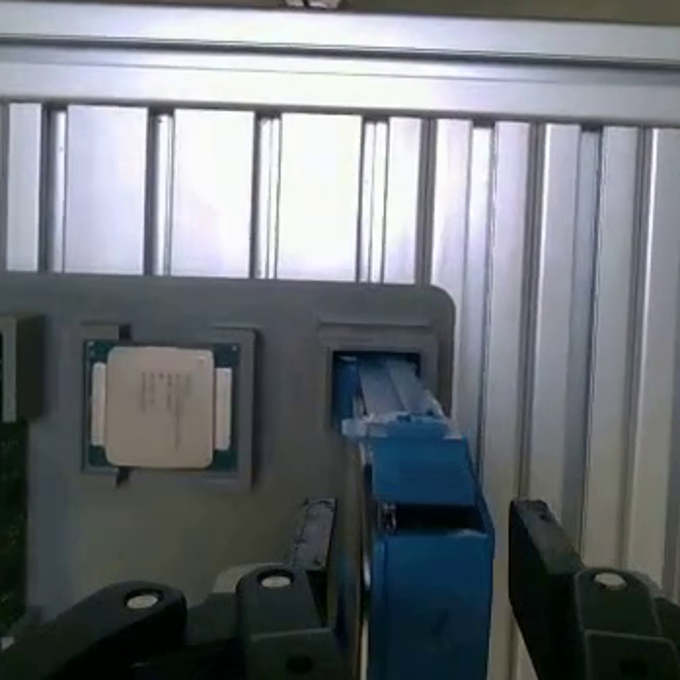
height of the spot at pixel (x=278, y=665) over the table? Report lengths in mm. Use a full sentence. Measured up from the table, the spot at pixel (x=278, y=665) is at 200 mm.
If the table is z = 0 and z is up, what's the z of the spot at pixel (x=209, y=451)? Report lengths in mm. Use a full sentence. Measured up from the table, the spot at pixel (x=209, y=451) is at 20 mm.
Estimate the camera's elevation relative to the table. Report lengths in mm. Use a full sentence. The lens's height over the table is 284 mm.
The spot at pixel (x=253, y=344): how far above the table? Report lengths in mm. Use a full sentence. The spot at pixel (x=253, y=344) is 18 mm above the table.
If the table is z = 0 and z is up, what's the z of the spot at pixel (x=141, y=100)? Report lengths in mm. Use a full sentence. The spot at pixel (x=141, y=100) is 0 mm above the table.
